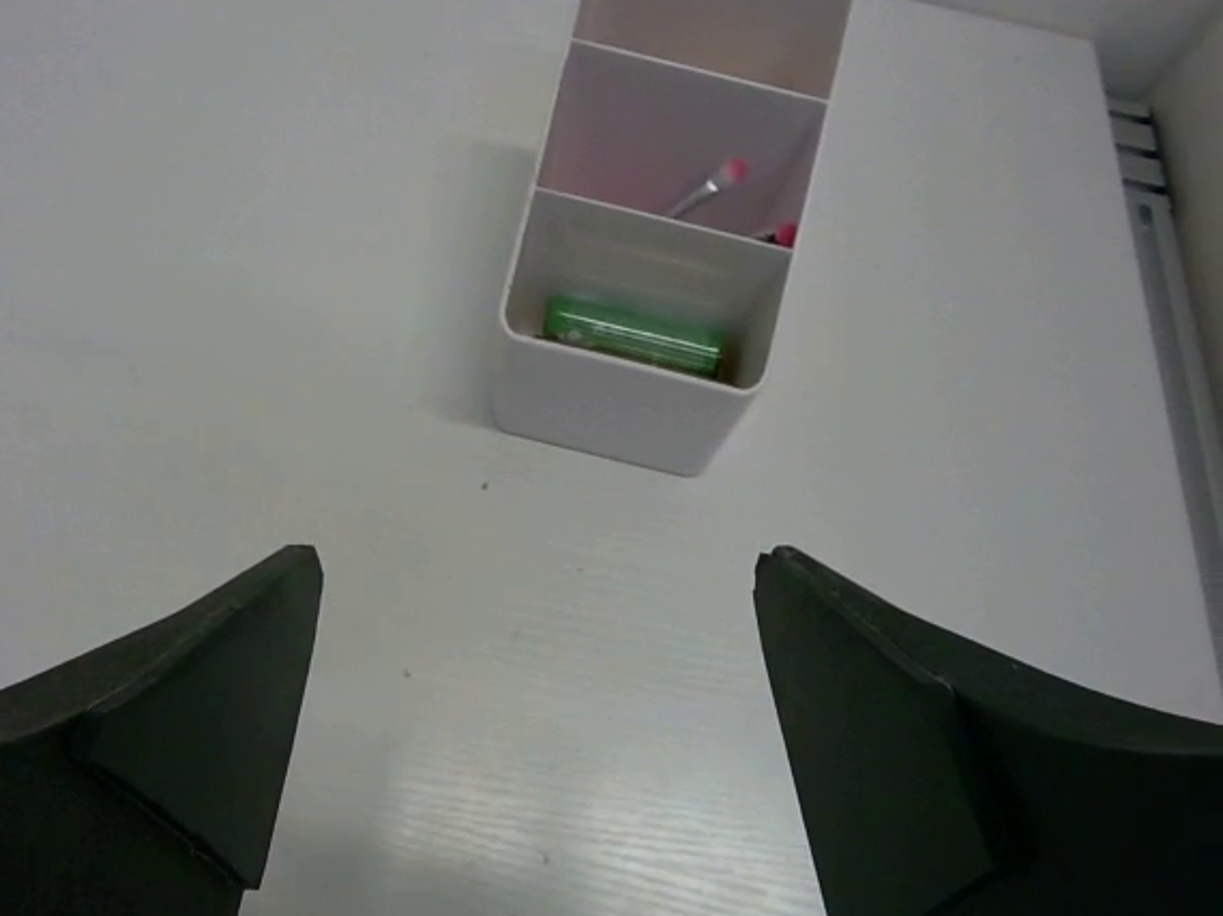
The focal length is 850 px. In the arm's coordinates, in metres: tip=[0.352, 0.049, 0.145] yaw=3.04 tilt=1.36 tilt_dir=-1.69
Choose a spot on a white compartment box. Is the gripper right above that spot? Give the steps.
White compartment box: pixel (704, 48)
Going straight down, the gripper lands at: (499, 733)
Error right in the image ≈ 0.073 m
Error up in the image ≈ 0.245 m
Image right, in the arm's axes = (cos(yaw), sin(yaw)) = (cos(3.04), sin(3.04)) = (-0.995, 0.101)
Image up, in the arm's axes = (-sin(yaw), cos(yaw)) = (-0.101, -0.995)
Move = error right × image right + error up × image up = 0.073 × (-0.995, 0.101) + 0.245 × (-0.101, -0.995) = (-0.097, -0.236) m
New position = tip + move = (0.352, 0.049) + (-0.097, -0.236) = (0.255, -0.187) m
Distance to move = √((-0.097)² + (-0.236)²) = 0.255 m
Lined up (within 0.02 m)? 0.255 ≥ 0.02, so no
